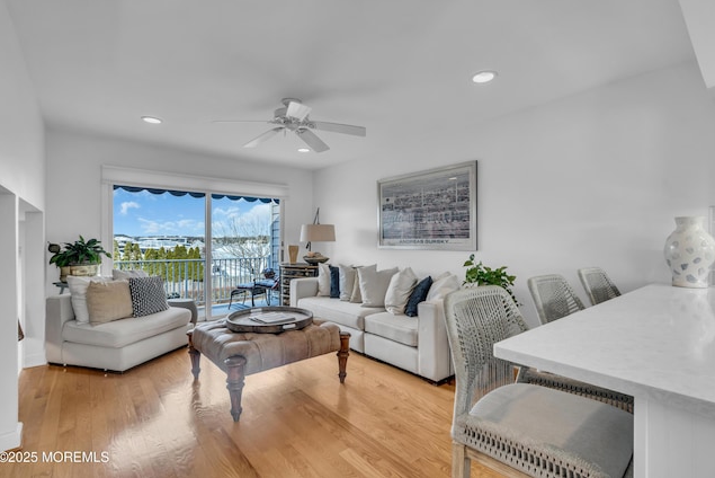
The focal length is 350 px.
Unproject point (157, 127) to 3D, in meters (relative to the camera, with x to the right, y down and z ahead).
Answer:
(-2.12, -1.17, 3.70)

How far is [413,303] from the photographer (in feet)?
11.2

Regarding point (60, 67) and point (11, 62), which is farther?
point (60, 67)

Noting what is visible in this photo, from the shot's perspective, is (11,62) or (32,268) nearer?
(11,62)

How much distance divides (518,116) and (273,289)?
4090 mm

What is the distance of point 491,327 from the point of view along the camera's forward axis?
1.34 metres

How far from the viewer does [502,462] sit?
106 centimetres

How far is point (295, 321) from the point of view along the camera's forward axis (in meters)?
2.77

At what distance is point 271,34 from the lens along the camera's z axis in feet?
6.70

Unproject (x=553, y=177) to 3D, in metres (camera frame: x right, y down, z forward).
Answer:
(1.70, -0.53, 3.05)

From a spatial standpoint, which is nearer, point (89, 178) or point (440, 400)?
point (440, 400)

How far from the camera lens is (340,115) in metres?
3.33

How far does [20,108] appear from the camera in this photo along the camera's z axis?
7.39ft

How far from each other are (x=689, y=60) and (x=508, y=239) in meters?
1.76

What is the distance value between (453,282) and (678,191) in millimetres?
1756

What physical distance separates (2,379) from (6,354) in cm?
14

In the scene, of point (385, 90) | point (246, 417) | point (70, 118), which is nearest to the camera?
point (246, 417)

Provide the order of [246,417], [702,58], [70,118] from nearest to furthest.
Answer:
[702,58] < [246,417] < [70,118]

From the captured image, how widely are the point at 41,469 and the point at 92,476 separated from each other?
31 centimetres

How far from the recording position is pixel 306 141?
313 cm

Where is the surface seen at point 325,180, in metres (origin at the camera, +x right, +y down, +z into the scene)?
(-0.52, -0.95, 5.73)

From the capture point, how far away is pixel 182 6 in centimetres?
180

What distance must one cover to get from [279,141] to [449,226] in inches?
88.0
